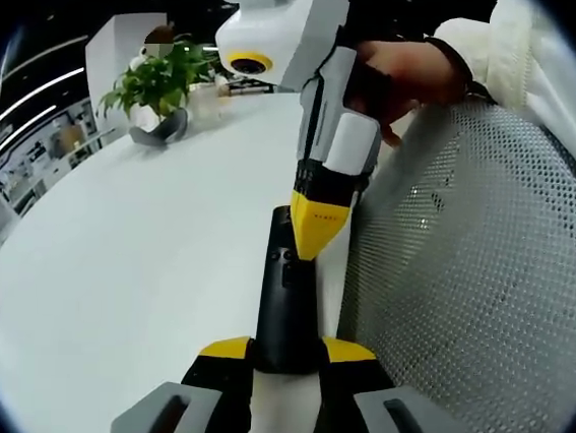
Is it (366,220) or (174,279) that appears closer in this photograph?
(174,279)

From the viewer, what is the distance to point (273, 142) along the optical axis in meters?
0.41

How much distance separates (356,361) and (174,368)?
114 mm

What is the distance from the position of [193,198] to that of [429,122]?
27.2cm

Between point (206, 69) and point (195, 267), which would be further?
point (206, 69)

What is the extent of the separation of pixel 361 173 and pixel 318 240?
0.05 m

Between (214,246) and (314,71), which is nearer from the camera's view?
(314,71)

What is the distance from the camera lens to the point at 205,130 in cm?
54.8

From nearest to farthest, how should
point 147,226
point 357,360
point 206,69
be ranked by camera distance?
point 357,360
point 147,226
point 206,69

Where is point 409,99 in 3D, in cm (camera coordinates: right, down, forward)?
(7.9, -7.9, 10.9)

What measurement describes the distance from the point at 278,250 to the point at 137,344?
0.14 m

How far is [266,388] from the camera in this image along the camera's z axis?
0.311 feet

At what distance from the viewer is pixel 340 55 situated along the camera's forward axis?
0.264 feet

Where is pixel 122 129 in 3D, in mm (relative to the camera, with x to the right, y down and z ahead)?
(-2060, -1131, 1930)

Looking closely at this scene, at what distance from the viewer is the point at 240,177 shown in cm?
29.5

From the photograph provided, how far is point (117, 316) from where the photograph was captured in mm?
125

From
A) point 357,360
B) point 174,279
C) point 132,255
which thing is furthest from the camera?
point 132,255

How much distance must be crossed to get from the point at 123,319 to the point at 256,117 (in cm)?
63.8

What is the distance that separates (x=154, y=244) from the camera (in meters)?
0.19

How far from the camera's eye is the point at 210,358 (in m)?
0.07

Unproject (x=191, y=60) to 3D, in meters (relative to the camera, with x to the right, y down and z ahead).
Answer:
(-0.273, -0.450, 0.447)

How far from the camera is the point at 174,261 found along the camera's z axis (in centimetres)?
17.6

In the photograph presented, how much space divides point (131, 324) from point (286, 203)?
19.7 cm
